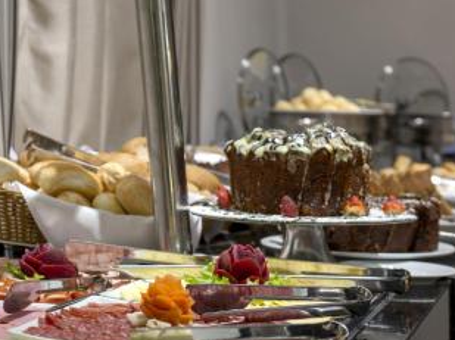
> I'm curious how long the glass cake stand is.
A: 0.55 m
B: 0.29 m
B
